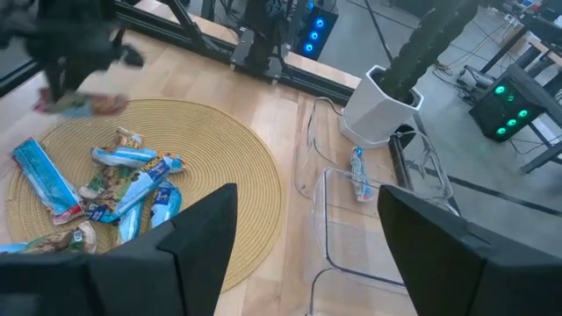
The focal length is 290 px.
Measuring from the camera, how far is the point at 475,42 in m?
4.511

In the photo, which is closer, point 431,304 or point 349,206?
point 431,304

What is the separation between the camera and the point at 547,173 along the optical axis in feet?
9.768

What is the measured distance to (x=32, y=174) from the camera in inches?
13.81

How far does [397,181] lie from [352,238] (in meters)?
0.211

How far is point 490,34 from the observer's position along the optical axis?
4482 mm

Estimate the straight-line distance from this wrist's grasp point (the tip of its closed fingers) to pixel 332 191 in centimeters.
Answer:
43.3

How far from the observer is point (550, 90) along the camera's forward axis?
2.959m

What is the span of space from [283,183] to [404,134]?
37.9cm

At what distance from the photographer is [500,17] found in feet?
14.435

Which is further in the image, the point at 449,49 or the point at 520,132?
the point at 449,49

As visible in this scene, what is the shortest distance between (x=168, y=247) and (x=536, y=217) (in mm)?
3194

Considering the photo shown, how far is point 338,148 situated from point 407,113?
15.6 cm

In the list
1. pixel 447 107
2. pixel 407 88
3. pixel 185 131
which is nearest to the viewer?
pixel 185 131

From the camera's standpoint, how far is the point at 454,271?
0.067 metres

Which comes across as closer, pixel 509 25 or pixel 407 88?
pixel 407 88

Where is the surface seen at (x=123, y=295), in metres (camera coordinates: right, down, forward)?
(-0.025, 0.022, 0.044)

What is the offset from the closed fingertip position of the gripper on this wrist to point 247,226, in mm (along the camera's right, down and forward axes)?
(-60, 85, 314)

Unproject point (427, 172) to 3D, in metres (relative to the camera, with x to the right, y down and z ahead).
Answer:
(0.309, 0.032, 0.597)

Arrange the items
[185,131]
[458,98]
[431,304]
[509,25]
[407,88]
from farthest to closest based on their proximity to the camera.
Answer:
[509,25], [458,98], [407,88], [185,131], [431,304]

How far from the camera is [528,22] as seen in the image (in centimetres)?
331.2

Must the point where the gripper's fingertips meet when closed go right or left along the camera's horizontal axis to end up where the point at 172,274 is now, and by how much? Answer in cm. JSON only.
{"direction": "left", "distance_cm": 3.3}

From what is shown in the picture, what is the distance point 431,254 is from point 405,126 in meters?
0.701

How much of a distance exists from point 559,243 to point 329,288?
2829 millimetres

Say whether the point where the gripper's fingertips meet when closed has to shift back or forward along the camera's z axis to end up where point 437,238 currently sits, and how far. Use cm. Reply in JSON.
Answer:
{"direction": "back", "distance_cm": 3.7}

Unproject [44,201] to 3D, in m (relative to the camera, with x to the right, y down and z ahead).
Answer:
(-0.284, 0.053, 0.339)

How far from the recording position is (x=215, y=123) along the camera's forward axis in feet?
1.771
